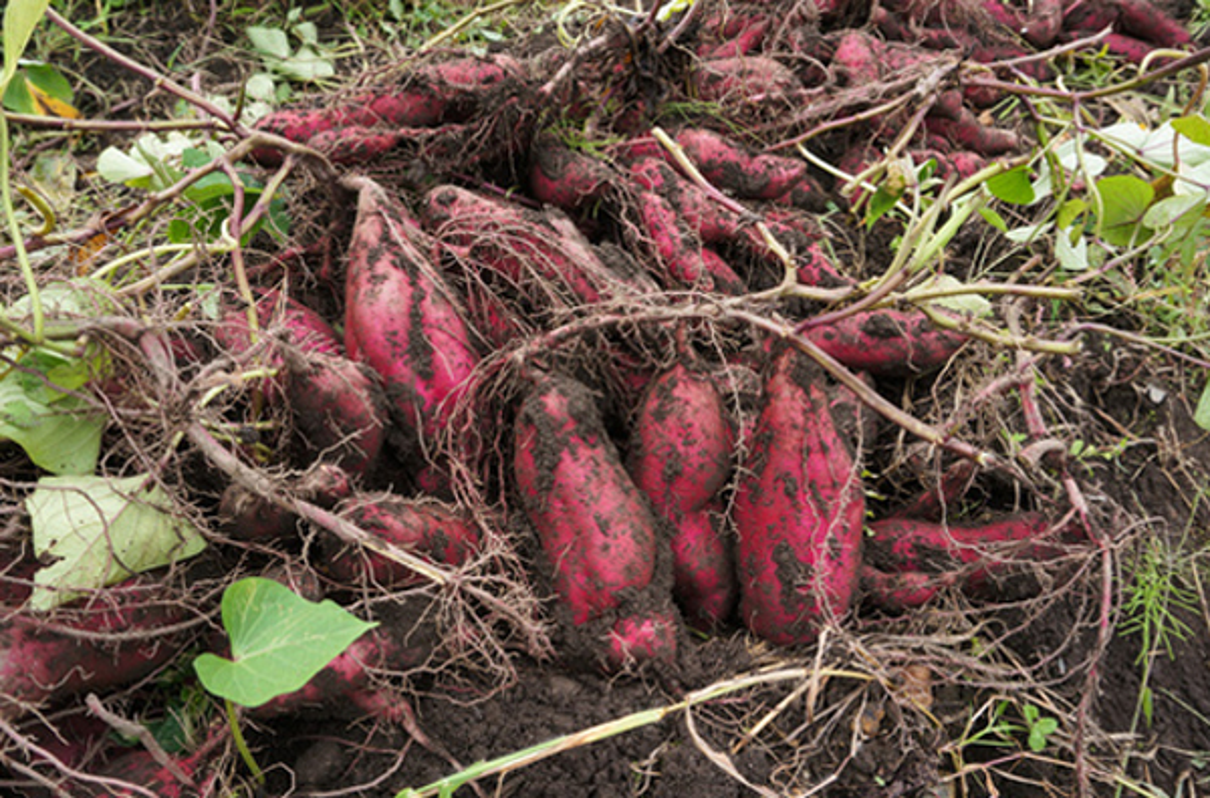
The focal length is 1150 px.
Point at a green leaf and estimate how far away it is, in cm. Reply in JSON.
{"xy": [275, 641], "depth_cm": 59.1}
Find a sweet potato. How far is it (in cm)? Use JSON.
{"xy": [797, 510], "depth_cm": 74.0}
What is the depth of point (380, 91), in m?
0.89
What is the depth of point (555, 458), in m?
0.73
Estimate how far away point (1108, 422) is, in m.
0.94
